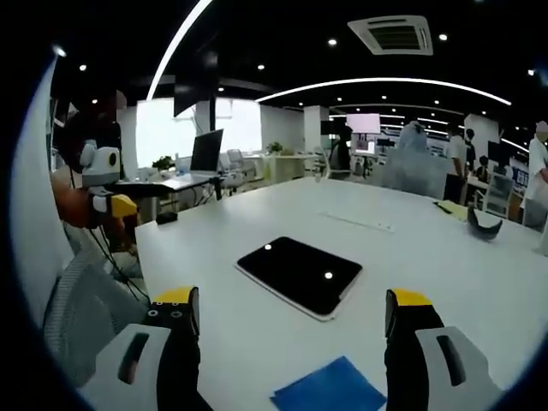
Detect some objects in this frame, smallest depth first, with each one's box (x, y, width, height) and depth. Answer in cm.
1. black tablet: [237, 237, 125, 82], 31.3 cm
2. black computer monitor: [190, 129, 33, 44], 91.5 cm
3. gray mesh chair: [382, 150, 67, 50], 95.4 cm
4. green potted plant: [152, 156, 22, 15], 234.1 cm
5. black computer monitor: [320, 117, 26, 18], 386.8 cm
6. gray mesh chair: [227, 149, 29, 33], 421.5 cm
7. green potted plant: [266, 142, 17, 13], 439.9 cm

